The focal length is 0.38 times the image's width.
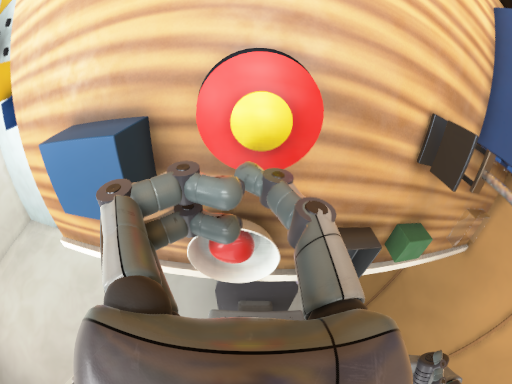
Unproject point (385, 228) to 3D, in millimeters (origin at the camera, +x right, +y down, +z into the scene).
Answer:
(272, 77, 343)

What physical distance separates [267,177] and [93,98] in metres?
0.28

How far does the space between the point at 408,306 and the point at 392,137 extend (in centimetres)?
107.2

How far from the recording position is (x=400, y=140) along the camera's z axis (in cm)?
23.7

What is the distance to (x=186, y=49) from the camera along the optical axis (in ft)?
0.57

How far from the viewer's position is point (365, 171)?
268mm

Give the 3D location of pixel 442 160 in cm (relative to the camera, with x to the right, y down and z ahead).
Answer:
(28.0, -4.7, 19.5)

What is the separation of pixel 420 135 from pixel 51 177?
568mm

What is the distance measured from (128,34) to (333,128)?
29.5 cm

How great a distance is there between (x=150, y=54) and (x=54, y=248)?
9.114 ft

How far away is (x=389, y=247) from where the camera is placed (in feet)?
1.15

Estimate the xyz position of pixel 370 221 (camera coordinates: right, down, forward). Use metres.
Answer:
(0.220, 0.057, 0.329)

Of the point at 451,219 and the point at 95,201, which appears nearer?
the point at 95,201

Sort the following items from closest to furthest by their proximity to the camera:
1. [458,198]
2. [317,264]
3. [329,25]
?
1. [317,264]
2. [329,25]
3. [458,198]

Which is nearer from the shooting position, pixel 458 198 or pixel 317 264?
pixel 317 264

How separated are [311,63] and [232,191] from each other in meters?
0.20

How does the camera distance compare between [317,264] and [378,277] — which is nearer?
[317,264]

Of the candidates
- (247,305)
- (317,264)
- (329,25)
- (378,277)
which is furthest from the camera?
(378,277)

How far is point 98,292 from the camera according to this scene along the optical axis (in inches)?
47.65

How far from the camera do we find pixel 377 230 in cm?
34.5

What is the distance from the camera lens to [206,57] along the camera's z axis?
181mm

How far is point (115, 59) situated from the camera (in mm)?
165

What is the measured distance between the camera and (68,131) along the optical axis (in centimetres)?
17.5
